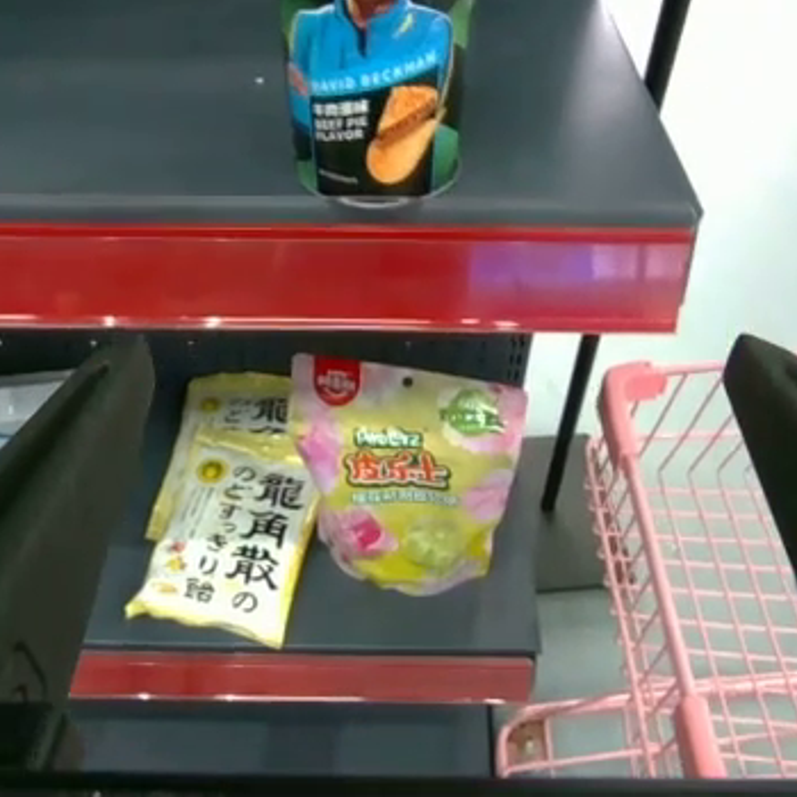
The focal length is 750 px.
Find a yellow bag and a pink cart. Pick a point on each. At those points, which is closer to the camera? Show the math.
Yellow bag: pixel (231, 524), depth: about 64.2 cm
Pink cart: pixel (695, 732), depth: about 34.7 cm
Depths: 34.7 < 64.2
Answer: pink cart
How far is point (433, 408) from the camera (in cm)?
52.6
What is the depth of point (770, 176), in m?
2.057
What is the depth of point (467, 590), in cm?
62.6
